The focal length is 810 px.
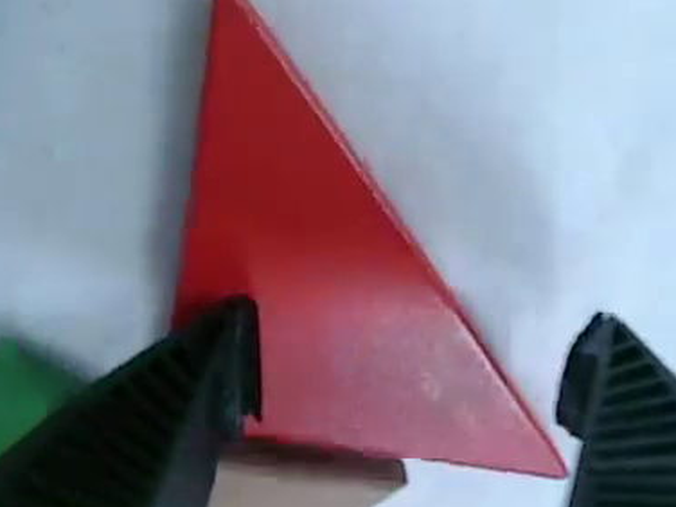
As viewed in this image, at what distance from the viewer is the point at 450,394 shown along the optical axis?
5.53 inches

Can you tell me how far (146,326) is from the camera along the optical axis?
13.7 centimetres

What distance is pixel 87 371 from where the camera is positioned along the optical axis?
140 mm

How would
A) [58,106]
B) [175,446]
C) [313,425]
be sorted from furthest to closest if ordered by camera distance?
[313,425], [58,106], [175,446]

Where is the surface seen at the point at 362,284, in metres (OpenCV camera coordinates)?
(0.004, 0.005, 0.133)

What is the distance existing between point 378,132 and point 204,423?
52 millimetres

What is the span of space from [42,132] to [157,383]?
4.4 cm

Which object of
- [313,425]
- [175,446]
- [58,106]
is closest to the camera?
[175,446]

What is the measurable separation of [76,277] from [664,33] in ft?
0.33

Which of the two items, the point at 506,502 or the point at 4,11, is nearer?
the point at 4,11

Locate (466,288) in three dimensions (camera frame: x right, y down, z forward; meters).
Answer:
(0.022, 0.006, 0.140)

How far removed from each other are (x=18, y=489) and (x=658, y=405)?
77mm

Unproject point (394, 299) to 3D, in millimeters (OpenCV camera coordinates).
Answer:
(9, 7, 134)

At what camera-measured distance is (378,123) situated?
127 millimetres

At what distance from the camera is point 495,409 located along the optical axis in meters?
0.14

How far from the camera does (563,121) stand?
13.0 centimetres

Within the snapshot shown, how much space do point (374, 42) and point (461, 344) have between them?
0.170 ft

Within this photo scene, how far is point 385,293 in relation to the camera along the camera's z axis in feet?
0.44

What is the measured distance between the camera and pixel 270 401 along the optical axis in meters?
0.14

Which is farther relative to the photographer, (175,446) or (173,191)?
(173,191)

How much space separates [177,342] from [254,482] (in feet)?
0.13

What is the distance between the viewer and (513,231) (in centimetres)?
13.6

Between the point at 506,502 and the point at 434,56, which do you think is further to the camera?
the point at 506,502
